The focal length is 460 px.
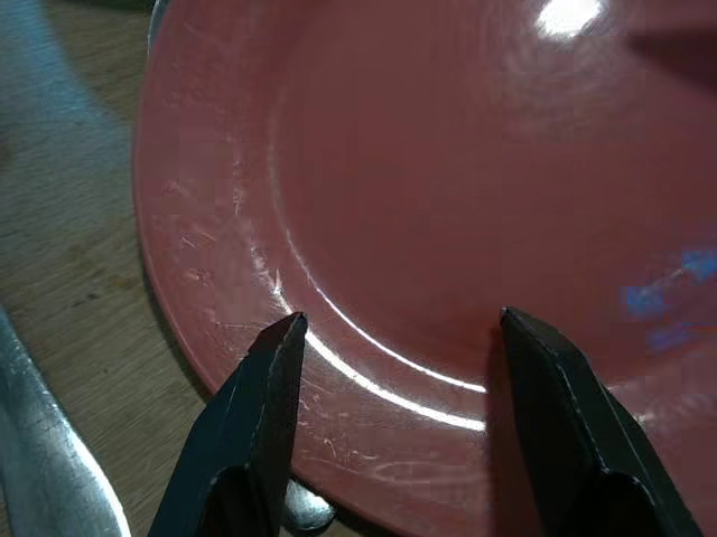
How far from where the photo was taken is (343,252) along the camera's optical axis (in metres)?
0.122

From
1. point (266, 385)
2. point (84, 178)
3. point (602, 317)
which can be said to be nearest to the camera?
point (266, 385)

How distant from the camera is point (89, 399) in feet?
0.403

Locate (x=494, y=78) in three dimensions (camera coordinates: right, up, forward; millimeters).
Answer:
(34, 50, 119)

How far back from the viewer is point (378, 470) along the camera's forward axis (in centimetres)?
9.9

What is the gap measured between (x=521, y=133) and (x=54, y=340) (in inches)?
5.54

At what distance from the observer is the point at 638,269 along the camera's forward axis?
4.32 inches

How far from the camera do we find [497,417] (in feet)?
0.355

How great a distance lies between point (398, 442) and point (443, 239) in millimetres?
50

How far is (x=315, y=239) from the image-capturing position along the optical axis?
0.408 feet

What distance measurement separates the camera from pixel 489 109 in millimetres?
119

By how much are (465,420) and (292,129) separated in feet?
0.295

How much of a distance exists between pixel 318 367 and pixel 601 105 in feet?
0.319

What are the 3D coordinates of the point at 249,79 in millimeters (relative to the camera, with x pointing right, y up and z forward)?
(-33, 54, 130)

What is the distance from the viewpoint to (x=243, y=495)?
71 millimetres

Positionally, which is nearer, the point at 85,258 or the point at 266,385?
the point at 266,385

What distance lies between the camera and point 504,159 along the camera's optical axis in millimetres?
117

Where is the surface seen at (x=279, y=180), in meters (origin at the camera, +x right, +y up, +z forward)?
(-0.024, 0.025, 0.129)

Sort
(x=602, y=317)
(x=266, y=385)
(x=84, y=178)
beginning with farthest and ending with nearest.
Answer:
(x=84, y=178), (x=602, y=317), (x=266, y=385)

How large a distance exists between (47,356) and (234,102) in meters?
0.089

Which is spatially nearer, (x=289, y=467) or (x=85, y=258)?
(x=289, y=467)

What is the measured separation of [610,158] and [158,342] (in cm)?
13.3
